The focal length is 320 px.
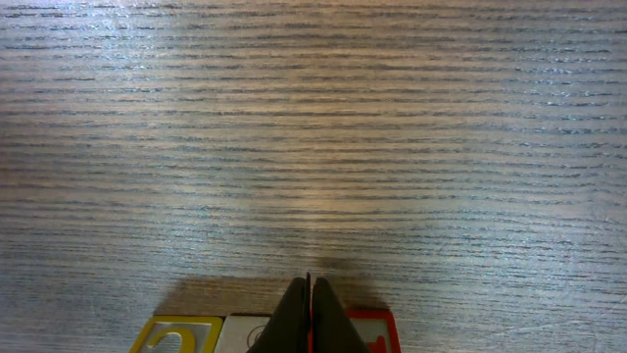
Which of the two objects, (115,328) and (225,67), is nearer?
(225,67)

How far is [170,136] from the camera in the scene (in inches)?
3.48

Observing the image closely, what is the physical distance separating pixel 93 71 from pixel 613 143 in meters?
0.138

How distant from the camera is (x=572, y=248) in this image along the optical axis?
0.097 m

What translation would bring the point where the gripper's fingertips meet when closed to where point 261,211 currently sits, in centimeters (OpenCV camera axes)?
(-1.5, -2.4, 0.3)

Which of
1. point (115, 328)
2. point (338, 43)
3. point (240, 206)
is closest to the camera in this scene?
point (338, 43)

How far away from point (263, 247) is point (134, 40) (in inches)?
2.68

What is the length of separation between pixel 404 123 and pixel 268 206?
0.150 ft

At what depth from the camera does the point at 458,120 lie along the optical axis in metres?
0.082

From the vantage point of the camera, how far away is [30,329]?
5.01 inches

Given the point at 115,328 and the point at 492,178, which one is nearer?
the point at 492,178

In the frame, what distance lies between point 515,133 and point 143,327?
144 millimetres

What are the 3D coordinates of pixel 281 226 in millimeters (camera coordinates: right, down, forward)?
(-9, 16, 99)

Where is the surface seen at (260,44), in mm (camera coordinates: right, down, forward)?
(-12, -32, 77)

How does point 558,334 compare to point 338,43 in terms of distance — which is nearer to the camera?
point 338,43

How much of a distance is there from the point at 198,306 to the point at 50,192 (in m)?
0.061

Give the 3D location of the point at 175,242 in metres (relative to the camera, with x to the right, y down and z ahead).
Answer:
(-0.044, 0.022, 0.104)

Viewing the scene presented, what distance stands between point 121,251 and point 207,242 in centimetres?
3.1

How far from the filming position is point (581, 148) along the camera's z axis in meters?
0.084

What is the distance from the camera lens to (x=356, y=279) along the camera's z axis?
10.7cm

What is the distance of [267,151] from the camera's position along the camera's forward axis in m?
0.089

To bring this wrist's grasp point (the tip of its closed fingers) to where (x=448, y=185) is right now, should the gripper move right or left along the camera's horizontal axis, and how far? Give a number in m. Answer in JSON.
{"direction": "right", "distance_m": 0.039}

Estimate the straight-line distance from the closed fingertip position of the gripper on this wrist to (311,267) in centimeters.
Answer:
1.2

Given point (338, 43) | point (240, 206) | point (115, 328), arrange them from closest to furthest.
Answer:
point (338, 43) < point (240, 206) < point (115, 328)

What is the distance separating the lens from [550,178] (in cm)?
8.8

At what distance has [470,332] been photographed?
11.5cm

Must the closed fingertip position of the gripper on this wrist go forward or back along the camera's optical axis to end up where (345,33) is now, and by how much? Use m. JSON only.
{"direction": "back", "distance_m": 0.020}
